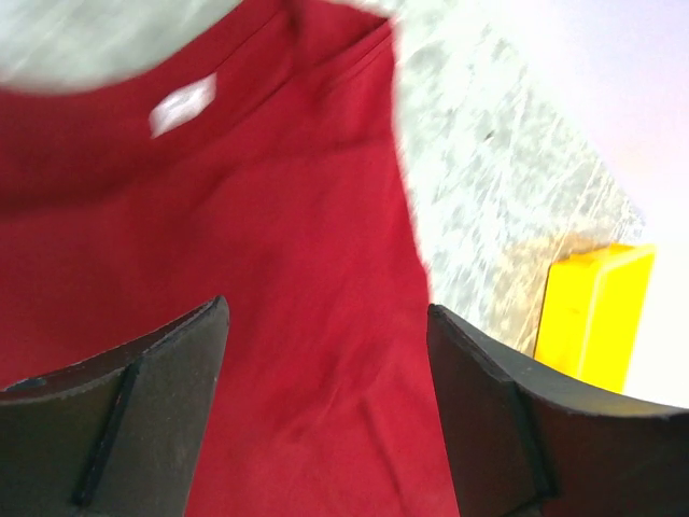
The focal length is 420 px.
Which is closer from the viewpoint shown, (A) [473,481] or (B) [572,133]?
(A) [473,481]

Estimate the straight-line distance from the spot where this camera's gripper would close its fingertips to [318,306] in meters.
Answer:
0.139

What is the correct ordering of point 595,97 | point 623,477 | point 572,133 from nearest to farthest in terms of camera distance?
point 623,477 < point 595,97 < point 572,133

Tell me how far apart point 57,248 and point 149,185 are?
4.8 cm

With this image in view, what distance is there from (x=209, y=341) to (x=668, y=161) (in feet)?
2.014

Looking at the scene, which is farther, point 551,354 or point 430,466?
point 551,354

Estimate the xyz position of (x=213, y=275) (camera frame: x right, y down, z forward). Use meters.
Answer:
(-0.072, 0.008, 0.234)

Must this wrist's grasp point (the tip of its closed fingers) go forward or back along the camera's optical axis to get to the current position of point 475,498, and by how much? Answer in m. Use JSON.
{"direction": "back", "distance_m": 0.056}

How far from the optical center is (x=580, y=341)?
51.7 centimetres

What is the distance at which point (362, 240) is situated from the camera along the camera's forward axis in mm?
300

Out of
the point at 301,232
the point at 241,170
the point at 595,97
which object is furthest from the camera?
the point at 595,97

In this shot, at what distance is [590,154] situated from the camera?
54.8 centimetres

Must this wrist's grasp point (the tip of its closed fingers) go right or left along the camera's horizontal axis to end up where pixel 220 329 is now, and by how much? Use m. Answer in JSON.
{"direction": "left", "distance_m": 0.035}

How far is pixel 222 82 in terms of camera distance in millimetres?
215

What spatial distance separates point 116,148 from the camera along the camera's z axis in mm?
191

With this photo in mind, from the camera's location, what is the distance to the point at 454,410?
4.35 inches

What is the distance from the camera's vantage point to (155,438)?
3.66 inches

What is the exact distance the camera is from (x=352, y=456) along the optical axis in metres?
0.355

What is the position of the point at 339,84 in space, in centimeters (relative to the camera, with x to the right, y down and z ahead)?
(-0.2, -10.6, 25.1)

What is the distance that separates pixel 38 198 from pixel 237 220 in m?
0.092

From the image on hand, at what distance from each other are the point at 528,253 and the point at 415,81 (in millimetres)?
275

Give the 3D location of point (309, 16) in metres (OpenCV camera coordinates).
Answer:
(-0.019, -0.135, 0.231)

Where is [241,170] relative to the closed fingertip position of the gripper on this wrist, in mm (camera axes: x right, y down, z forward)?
(-49, -67, 81)

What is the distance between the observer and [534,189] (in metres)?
0.470

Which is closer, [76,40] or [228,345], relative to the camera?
[76,40]

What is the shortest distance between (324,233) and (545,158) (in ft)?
1.061

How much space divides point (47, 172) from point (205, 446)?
17.1 centimetres
